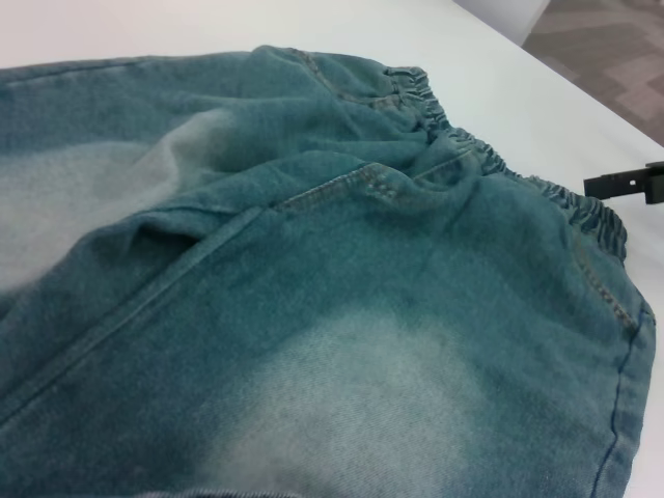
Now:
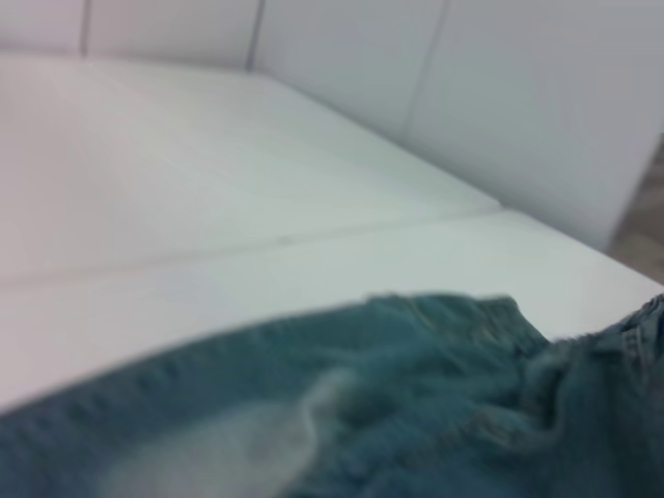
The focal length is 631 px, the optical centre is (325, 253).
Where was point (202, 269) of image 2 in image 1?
out of view
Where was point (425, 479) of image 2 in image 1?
[300, 230]
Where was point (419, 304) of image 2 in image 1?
[319, 63]
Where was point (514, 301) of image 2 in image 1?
[423, 73]
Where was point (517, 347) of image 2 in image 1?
[419, 120]
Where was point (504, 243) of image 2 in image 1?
[423, 26]
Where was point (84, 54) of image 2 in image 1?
out of view
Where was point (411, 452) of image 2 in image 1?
[287, 201]
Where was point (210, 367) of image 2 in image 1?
[55, 95]
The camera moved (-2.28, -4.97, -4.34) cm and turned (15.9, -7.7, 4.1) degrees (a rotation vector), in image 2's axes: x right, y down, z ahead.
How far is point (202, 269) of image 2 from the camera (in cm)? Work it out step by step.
Match in image 1: out of view, so can't triangulate
Estimated depth ≈ 51.7 cm
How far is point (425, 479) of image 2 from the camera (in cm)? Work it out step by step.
Match in image 1: (300, 230)
Lens distortion: small
Corrected for the turn = (300, 230) rotated by (-15.9, 7.7, -4.1) degrees = (391, 407)
Parallax in y = 407 - 479 = -72 px
Pixels from centre = 407 - 253 = 154 px
Depth = (focal length · move down - pixels from centre · move ahead) / parallax = (631 · (-4.97) - 154 · (-4.34)) / (-72) = (-3136.07 - (-668.36)) / (-72) = -2467.71 / (-72) = 34.3 cm
